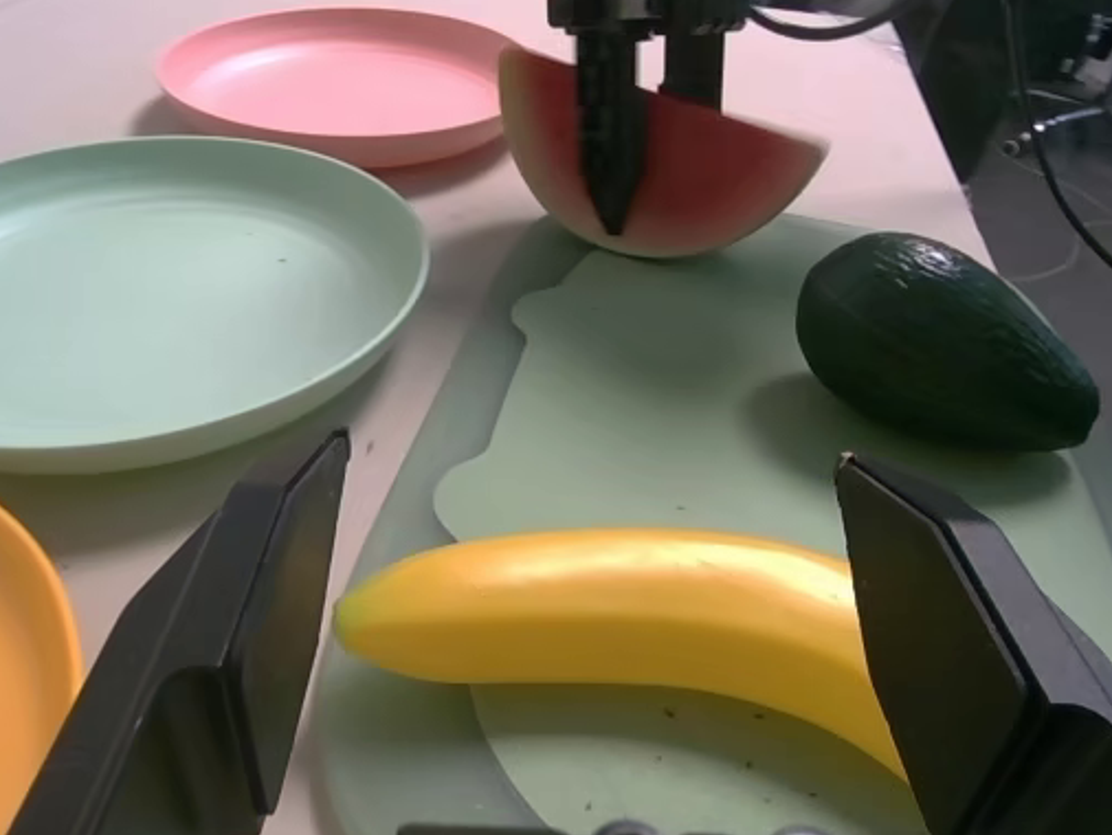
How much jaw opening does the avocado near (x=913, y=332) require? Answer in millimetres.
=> approx. 55 millimetres
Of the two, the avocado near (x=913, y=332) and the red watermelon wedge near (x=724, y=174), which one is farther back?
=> the red watermelon wedge
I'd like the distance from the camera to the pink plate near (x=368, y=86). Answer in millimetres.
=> approx. 511 millimetres
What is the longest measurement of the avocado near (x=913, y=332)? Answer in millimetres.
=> approx. 95 millimetres
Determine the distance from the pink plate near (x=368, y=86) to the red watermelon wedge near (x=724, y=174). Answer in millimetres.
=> approx. 271 millimetres
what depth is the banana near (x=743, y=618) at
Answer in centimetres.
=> approx. 19.4 centimetres
